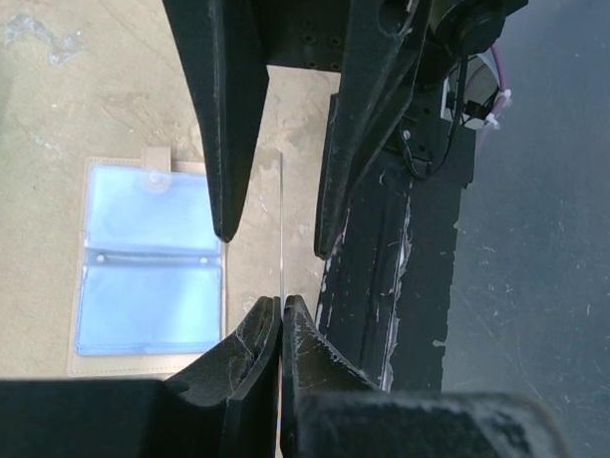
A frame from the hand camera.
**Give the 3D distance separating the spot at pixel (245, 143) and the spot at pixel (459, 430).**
5.4 in.

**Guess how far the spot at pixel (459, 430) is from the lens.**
1.2 in.

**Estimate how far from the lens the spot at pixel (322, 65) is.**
6.9 in.

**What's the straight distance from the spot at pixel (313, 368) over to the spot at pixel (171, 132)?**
12.0 in.

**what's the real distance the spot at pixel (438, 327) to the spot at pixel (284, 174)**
7.1 in.

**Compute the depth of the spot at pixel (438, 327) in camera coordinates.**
13.9 in.

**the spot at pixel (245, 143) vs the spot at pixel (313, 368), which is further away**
The spot at pixel (245, 143).

